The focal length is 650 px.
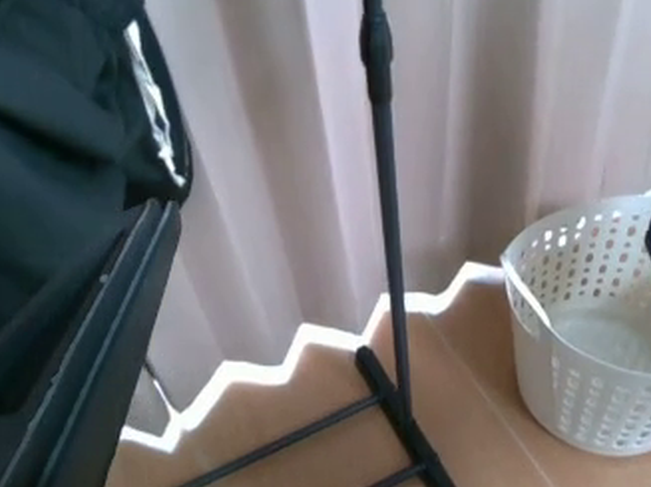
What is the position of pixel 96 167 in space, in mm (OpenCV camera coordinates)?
(-180, -60, 526)

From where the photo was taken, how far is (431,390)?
1.284m

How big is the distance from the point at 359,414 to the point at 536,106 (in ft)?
2.177

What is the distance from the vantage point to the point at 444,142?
3.559 feet

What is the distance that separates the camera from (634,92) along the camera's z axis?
1164mm

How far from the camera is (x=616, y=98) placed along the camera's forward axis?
3.794 feet

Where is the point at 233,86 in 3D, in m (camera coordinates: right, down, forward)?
(-0.125, -0.218, 0.910)

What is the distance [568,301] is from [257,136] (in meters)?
0.714

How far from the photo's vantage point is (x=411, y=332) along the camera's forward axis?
4.554 feet

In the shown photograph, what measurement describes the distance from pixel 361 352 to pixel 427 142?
1.562 ft

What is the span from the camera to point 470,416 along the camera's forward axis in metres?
1.233

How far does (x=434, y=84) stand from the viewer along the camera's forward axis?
101.1 cm

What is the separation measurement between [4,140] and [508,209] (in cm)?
101.0

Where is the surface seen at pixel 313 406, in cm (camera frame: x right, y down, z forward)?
(-2.1, 32.3, 128.8)

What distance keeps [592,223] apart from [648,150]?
0.264 metres

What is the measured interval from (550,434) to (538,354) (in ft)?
0.884

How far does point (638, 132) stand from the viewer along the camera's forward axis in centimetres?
124.1

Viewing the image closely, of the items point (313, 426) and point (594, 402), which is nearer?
point (594, 402)

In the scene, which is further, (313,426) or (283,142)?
(313,426)

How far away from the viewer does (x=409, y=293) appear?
1378 millimetres

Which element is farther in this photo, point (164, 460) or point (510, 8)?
point (164, 460)
